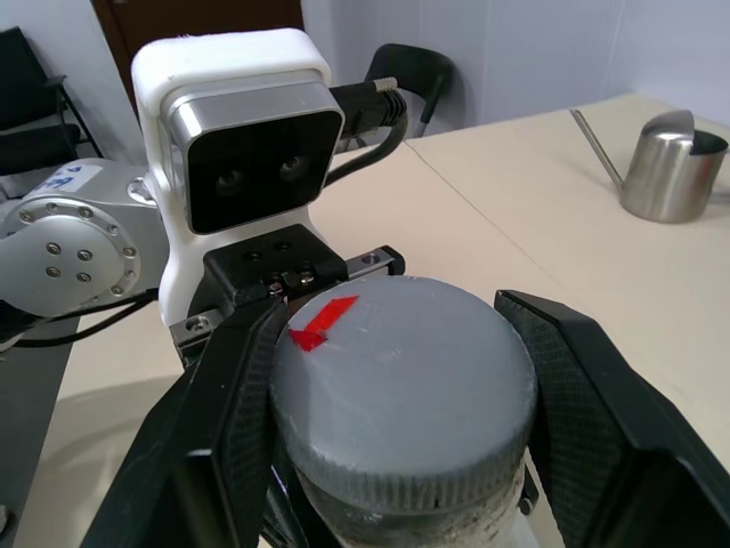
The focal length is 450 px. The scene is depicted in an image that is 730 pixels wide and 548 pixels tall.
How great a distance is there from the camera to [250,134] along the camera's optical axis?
0.101m

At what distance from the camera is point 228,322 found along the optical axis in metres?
0.081

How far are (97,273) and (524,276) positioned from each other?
0.310m

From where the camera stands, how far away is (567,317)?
79mm

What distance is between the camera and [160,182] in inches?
4.61

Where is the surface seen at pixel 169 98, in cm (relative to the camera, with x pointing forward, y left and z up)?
(9.7, 4.1, 3.8)

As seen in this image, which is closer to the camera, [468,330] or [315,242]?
[468,330]

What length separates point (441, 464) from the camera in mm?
64

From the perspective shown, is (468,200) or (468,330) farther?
(468,200)

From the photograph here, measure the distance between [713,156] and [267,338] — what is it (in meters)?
0.441

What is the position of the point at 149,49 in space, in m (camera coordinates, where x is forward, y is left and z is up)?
(0.099, 0.047, 0.050)

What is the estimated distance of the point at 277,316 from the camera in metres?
0.088

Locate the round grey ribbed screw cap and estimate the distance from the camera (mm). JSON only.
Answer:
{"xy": [399, 389], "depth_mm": 73}

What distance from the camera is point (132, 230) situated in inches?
7.14

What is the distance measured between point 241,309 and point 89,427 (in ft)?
0.883

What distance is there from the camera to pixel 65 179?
0.182m

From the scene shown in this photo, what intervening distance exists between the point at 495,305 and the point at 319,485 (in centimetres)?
5.8

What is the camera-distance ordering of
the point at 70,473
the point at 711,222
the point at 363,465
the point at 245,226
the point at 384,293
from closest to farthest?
the point at 363,465, the point at 384,293, the point at 245,226, the point at 70,473, the point at 711,222
